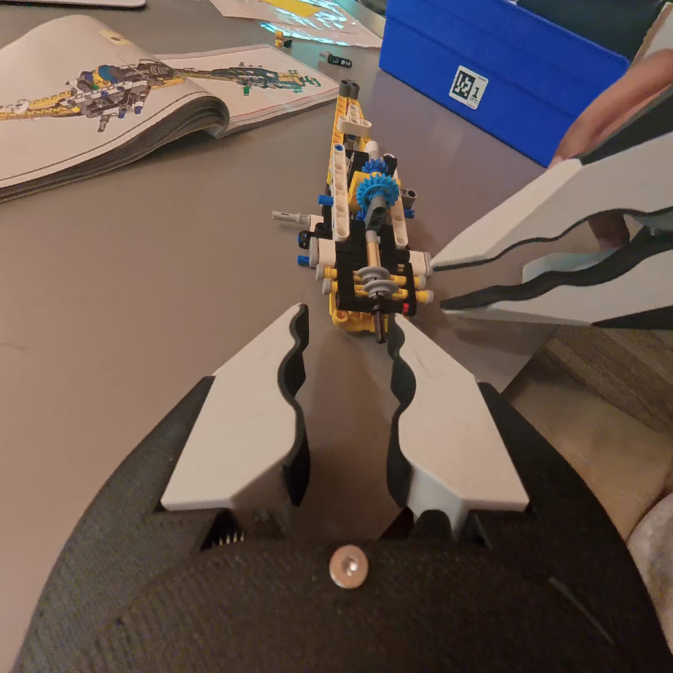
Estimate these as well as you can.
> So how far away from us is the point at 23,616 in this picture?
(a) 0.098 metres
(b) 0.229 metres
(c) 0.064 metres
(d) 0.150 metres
a
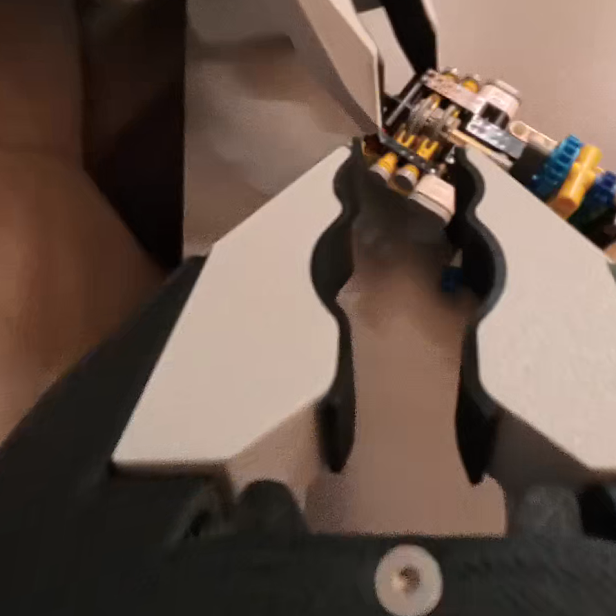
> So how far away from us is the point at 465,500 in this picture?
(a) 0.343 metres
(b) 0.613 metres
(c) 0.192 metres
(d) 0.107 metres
c
